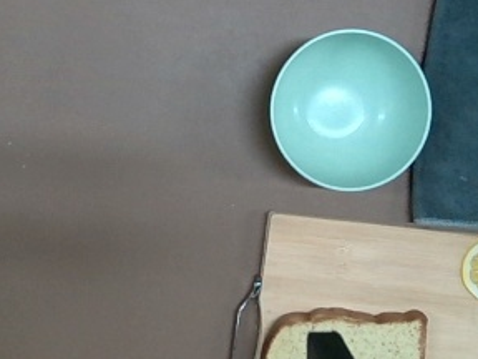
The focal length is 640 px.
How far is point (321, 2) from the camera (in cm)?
57.7
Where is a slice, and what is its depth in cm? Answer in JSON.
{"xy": [387, 343], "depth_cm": 57.2}
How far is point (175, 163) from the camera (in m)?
0.581
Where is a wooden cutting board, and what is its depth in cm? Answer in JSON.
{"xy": [321, 263], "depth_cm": 57.3}
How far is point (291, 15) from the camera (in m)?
0.577
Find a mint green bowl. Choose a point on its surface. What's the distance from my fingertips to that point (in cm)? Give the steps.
Where the fingertips would meet: pixel (119, 343), depth: about 16.4 cm
Mint green bowl: pixel (351, 93), depth: about 56.8 cm
Ahead = object depth - fingertip depth = 56.8 - 16.4 = 40.4 cm
Right of the fingertips: about 17.9 cm
Down from the fingertips: about -7.3 cm
Straight-line distance = sqrt(ahead^2 + right^2 + down^2) = sqrt(40.4^2 + 17.9^2 + (-7.3)^2) = 44.8 cm
